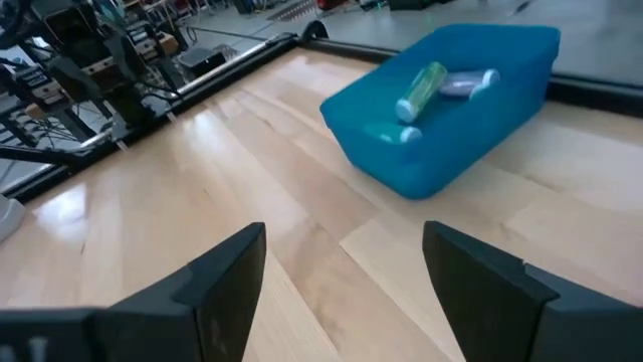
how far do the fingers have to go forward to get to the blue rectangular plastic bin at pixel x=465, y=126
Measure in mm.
151
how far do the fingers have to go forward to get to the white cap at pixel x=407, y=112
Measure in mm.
255
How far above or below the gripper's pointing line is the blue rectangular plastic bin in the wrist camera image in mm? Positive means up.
8
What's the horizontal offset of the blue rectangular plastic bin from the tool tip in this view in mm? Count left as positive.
-100
